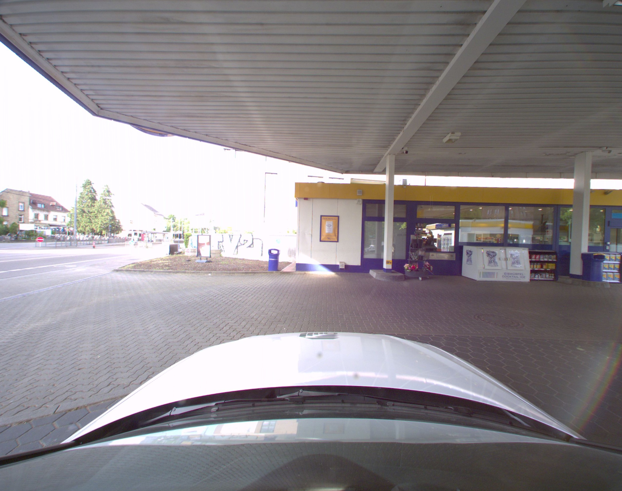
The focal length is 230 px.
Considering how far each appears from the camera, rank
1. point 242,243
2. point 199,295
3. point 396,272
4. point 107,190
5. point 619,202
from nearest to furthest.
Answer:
1. point 199,295
2. point 396,272
3. point 619,202
4. point 242,243
5. point 107,190

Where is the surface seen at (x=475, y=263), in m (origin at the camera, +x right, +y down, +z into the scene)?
(5.77, 0.68, 8.41)

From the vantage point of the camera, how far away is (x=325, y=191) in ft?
30.4

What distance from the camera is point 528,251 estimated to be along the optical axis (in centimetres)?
900

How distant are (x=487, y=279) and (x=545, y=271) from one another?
107 inches

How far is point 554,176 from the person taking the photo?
10522 millimetres

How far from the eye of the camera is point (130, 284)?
26.6 feet

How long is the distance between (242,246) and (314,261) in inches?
370

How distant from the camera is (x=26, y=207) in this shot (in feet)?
200

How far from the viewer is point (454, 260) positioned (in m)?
9.22

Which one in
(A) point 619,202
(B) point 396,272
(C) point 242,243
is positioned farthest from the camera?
(C) point 242,243

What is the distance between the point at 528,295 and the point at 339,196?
6531 mm

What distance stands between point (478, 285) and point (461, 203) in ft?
11.2

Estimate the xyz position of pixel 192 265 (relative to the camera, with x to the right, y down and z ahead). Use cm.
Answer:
(-617, 104, 1165)

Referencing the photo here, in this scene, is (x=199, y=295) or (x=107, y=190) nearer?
(x=199, y=295)

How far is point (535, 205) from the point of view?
9.10 metres

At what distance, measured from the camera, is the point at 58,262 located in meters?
14.7

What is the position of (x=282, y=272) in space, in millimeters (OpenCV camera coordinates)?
(-1301, 1123, 9310)

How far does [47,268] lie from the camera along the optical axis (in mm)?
12443

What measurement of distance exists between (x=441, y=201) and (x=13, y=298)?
1385 centimetres

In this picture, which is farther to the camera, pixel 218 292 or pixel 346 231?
pixel 346 231

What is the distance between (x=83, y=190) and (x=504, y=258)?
89.8 metres

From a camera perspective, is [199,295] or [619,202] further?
[619,202]
